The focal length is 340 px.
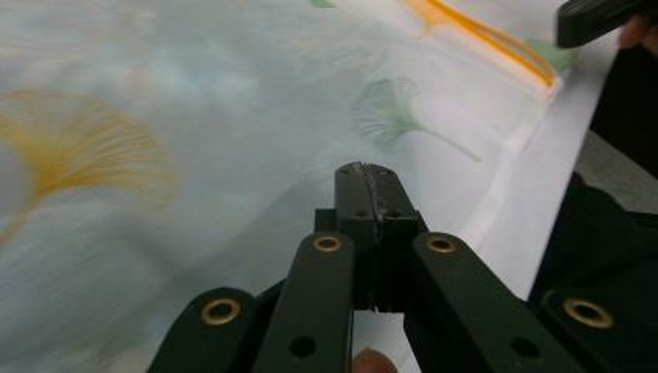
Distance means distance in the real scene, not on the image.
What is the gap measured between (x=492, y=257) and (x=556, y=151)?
10.0 cm

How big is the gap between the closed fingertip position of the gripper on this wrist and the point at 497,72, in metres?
0.172

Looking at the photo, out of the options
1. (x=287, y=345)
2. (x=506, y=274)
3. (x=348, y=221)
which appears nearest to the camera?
(x=287, y=345)

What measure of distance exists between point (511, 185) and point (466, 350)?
0.149m

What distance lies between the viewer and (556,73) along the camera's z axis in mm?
246

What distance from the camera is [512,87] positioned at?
0.721 ft

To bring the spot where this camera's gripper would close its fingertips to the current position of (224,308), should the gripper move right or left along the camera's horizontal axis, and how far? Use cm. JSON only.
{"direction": "left", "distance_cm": 2.7}

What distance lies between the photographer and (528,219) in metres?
0.169

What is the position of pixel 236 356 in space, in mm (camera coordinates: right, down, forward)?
(-13, 24, 48)

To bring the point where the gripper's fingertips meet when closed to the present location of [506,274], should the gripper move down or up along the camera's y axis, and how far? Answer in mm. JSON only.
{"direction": "down", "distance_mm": 31}

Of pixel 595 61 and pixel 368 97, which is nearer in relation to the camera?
pixel 368 97

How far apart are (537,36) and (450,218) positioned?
0.709ft

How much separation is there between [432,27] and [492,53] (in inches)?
1.85

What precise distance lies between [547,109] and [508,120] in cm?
4.4

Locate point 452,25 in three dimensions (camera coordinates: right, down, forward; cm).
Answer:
(8.7, -11.4, 23.7)

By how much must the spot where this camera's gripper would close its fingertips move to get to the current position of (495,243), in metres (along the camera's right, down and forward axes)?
(0.067, 0.019, 0.041)

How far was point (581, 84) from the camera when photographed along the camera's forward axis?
25.1 cm

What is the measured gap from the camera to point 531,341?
46 mm

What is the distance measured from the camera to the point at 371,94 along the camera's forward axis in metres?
0.163

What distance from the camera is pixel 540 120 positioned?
0.214m

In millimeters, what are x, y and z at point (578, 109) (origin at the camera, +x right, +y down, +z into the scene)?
(174, -54, 233)

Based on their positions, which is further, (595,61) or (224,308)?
(595,61)

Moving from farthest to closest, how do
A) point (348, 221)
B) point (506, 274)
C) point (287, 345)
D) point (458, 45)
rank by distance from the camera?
point (458, 45) → point (506, 274) → point (348, 221) → point (287, 345)

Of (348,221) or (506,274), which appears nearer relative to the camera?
(348,221)

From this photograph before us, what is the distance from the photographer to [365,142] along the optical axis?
146mm

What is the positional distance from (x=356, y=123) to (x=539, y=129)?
0.133 m

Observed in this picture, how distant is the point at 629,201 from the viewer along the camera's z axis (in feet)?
3.732
